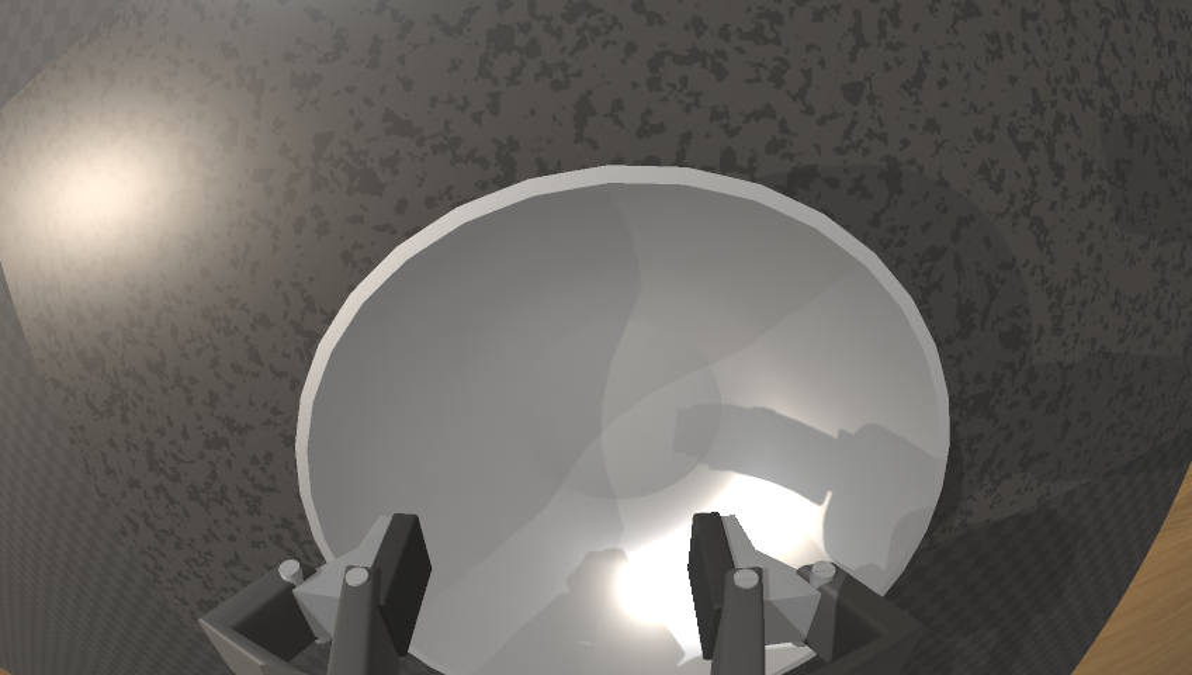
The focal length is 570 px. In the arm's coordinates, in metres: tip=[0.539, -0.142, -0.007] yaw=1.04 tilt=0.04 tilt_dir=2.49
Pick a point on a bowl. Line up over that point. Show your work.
Bowl: at (620, 414)
Spot straight below the gripper: (565, 421)
Offset right in the image ~ 0.016 m
Offset up in the image ~ 0.002 m
Image right, in the arm's axes = (cos(yaw), sin(yaw)) = (cos(1.04), sin(1.04)) = (0.506, 0.862)
Image up, in the arm's axes = (-sin(yaw), cos(yaw)) = (-0.862, 0.506)
Move = offset right * image right + offset up * image up = 0.016 * (0.506, 0.862) + 0.002 * (-0.862, 0.506) = (0.006, 0.015) m
New position = tip + move = (0.539, -0.142) + (0.006, 0.015) = (0.545, -0.127) m
Distance to move = sqrt(0.006**2 + 0.015**2) = 0.016 m
Lined up before moving (within 0.02 m)? 0.016 < 0.02, so yes
